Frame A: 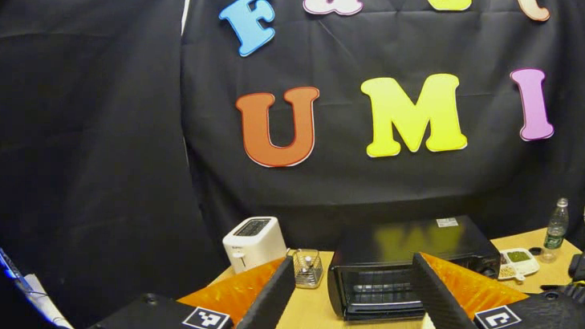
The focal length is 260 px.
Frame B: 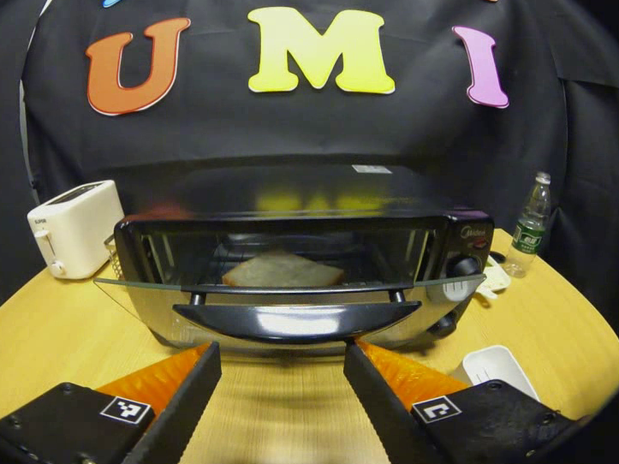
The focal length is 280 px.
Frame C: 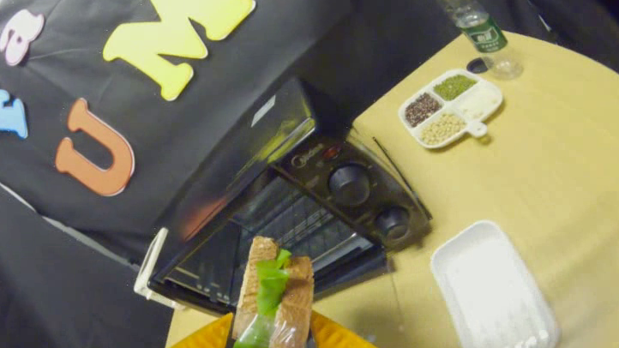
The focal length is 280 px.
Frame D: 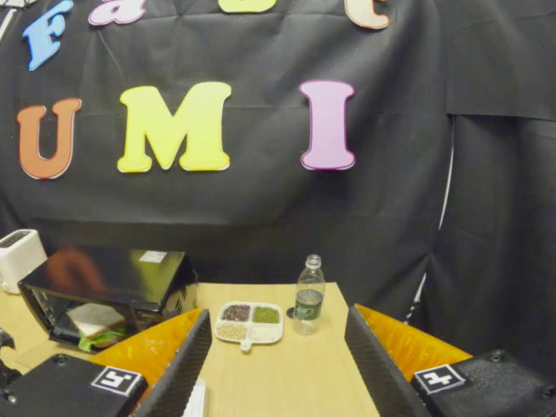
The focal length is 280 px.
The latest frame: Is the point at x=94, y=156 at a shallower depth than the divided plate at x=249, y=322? No.
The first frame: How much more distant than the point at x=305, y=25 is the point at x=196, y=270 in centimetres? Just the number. 12.5
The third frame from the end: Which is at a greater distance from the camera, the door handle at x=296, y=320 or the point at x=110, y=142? point at x=110, y=142
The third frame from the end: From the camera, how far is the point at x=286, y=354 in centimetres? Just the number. 27.0
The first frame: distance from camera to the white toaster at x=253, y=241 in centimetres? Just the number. 62.2
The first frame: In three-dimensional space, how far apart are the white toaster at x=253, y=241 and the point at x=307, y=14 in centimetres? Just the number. 83.5
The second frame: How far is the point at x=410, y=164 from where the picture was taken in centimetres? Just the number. 57.6
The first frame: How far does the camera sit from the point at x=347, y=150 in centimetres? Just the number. 77.6
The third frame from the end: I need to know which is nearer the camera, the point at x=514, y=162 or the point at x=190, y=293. point at x=190, y=293
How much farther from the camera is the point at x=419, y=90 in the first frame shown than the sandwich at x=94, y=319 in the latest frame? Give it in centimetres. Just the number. 23.9
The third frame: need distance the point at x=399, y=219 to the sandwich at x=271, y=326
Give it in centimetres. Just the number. 19.9
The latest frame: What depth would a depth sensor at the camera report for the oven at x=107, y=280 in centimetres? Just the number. 42.5
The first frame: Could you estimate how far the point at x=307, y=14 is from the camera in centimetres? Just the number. 76.2
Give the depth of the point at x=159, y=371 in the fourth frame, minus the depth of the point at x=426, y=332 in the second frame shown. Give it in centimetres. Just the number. -15.9
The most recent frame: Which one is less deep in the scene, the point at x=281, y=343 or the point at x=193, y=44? point at x=281, y=343
